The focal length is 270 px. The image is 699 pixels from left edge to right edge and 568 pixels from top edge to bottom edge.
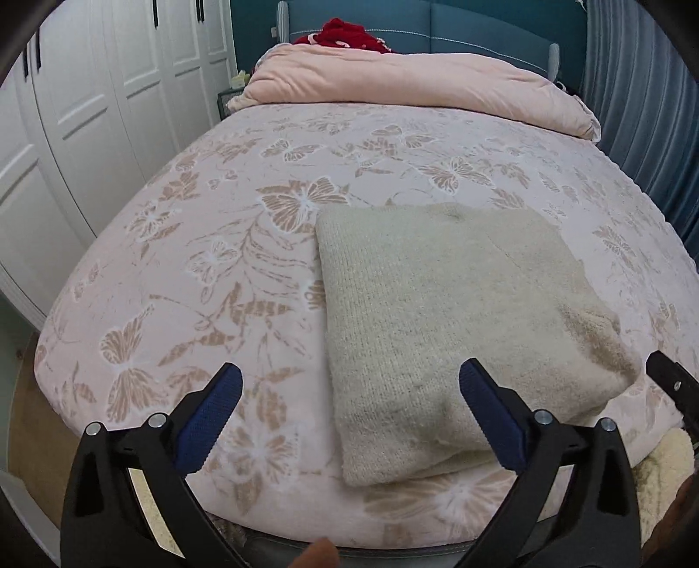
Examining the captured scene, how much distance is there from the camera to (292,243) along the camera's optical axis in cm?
30.5

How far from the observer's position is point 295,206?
354 mm

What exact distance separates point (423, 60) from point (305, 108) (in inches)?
22.52

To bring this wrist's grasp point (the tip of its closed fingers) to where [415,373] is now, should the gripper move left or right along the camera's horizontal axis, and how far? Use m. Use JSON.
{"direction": "right", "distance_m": 0.035}

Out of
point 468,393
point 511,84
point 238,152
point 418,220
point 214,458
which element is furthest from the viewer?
point 511,84

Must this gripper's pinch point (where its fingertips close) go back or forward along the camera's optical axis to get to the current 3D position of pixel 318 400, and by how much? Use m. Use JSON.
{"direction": "forward", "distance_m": 0.060}

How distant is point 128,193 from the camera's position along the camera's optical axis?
33.63 inches

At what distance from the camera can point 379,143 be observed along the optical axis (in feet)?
1.657

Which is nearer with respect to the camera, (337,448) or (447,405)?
(447,405)

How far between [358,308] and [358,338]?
0.076ft

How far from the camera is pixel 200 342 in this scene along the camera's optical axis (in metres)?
0.218

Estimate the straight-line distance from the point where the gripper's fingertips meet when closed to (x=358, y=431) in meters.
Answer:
0.044

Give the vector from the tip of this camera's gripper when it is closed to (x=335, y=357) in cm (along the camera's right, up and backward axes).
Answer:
(-0.8, -1.0, -2.9)

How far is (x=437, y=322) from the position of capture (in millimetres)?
160

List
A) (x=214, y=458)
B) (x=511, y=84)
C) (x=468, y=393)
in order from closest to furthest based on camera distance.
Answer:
(x=468, y=393)
(x=214, y=458)
(x=511, y=84)

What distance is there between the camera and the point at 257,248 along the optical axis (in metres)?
0.299

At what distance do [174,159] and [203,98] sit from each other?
1.234 metres

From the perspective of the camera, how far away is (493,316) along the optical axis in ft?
0.524

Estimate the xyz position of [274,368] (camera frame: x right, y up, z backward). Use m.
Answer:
(-0.061, -0.069, -0.207)

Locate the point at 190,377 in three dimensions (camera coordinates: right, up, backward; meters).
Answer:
(-0.138, -0.082, -0.195)

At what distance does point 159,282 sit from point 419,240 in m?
0.292

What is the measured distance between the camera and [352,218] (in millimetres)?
265

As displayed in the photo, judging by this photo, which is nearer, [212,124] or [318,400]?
[318,400]

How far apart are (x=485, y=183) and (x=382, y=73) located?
2.052ft

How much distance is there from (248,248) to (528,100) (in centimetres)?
130.7

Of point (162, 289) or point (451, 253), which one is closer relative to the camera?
point (451, 253)

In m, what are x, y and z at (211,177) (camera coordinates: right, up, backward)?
(-0.254, 0.197, -0.422)
